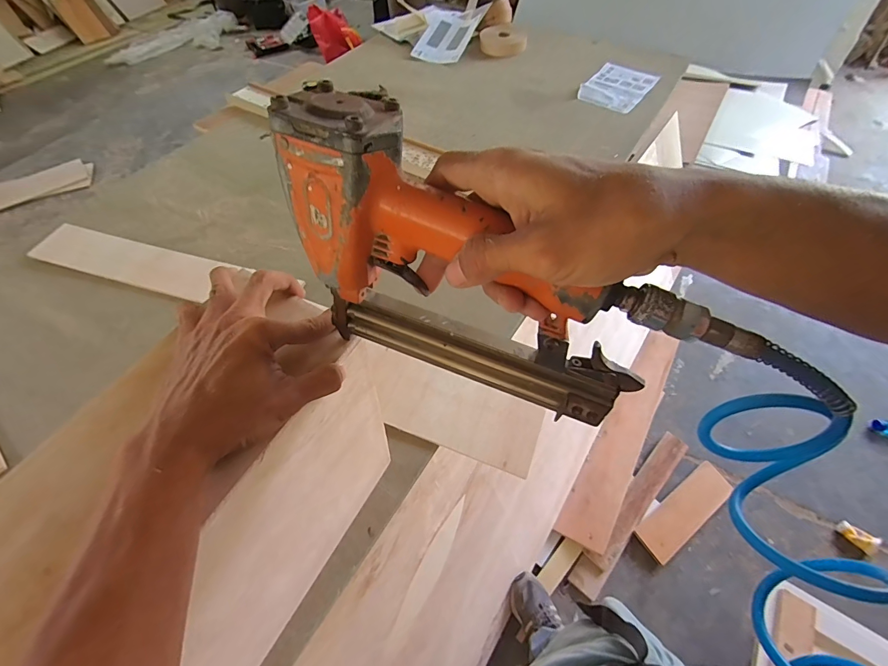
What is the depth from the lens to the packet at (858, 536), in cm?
125.4
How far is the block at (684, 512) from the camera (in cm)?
134.4
